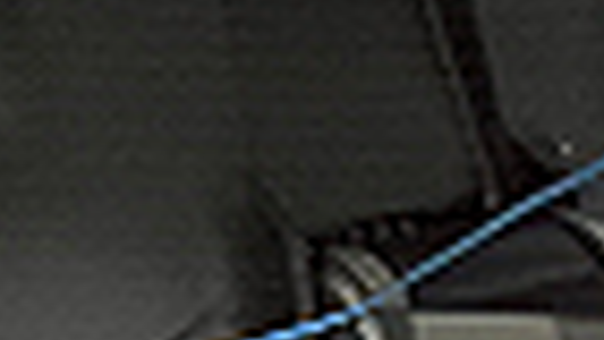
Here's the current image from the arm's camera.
the spot at pixel (599, 72) distance to camera:
59.8cm
the spot at pixel (80, 182) depth (from camera):
42.6cm
the spot at pixel (123, 89) distance to camera:
44.5cm
the spot at pixel (378, 284) to the spot at pixel (89, 293) straight line:
15.6cm
lens-to-spot at pixel (378, 284) distance:
39.4cm
true distance the spot at pixel (80, 182) to the spot at pixel (123, 89):
6.1cm
farther object (the spot at pixel (89, 293) | the spot at pixel (489, 72)):
the spot at pixel (489, 72)
